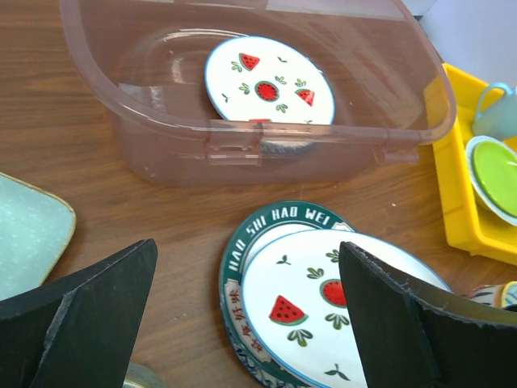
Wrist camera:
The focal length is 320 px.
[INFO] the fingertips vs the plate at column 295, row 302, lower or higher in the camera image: higher
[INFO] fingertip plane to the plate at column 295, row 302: 44 mm
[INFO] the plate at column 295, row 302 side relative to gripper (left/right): right
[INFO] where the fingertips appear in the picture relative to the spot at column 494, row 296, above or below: above
